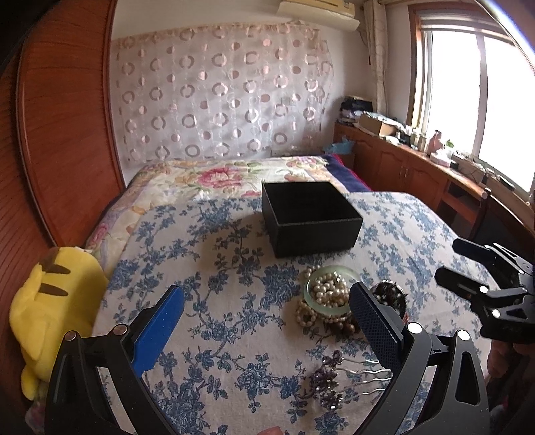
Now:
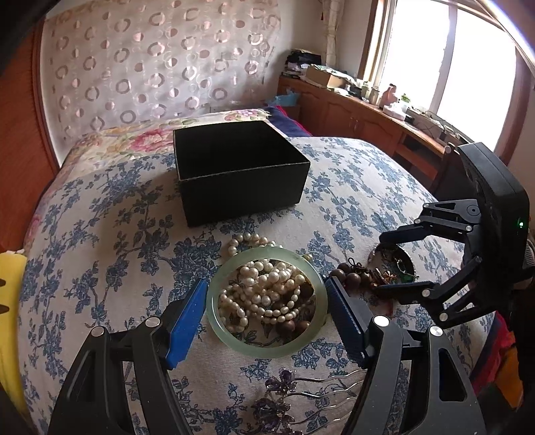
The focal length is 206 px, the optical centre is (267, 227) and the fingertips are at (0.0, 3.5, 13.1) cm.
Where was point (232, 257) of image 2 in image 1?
[307, 280]
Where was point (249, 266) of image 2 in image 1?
[320, 285]
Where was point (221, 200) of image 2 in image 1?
[303, 241]
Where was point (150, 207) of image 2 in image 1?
[244, 240]
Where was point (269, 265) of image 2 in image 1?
[333, 286]
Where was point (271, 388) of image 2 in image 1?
[325, 362]
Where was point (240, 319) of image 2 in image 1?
[310, 317]
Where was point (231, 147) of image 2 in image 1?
[306, 201]
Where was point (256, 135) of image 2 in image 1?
[323, 192]
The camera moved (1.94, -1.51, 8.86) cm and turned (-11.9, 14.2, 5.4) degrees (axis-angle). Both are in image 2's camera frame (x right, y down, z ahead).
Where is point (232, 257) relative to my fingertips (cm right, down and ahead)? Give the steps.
In image 1: (307, 280)
Lens distortion: too large to triangulate
Depth by eye ≈ 13.2 cm
Right of the camera = (x − centre x) × depth / focal length = (232 − 267) × 13.2 / 206 = -2.2 cm
Down from the camera = (y − centre y) × depth / focal length = (257 − 227) × 13.2 / 206 = 1.9 cm
From the fingertips = (right, down, depth) − fingertips = (-2.2, 1.9, 13.2) − (0.0, 3.5, 13.1) = (-2.2, -1.6, 0.1) cm
Between the fingers? maybe
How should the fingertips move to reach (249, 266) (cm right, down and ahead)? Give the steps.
In image 1: (320, 285)
Lens distortion: too large to triangulate
Depth by eye ≈ 16.3 cm
Right of the camera = (x − centre x) × depth / focal length = (249 − 267) × 16.3 / 206 = -1.4 cm
Down from the camera = (y − centre y) × depth / focal length = (266 − 227) × 16.3 / 206 = 3.1 cm
From the fingertips = (right, down, depth) − fingertips = (-1.4, 3.1, 16.3) − (0.0, 3.5, 13.1) = (-1.4, -0.4, 3.2) cm
Between the fingers? no
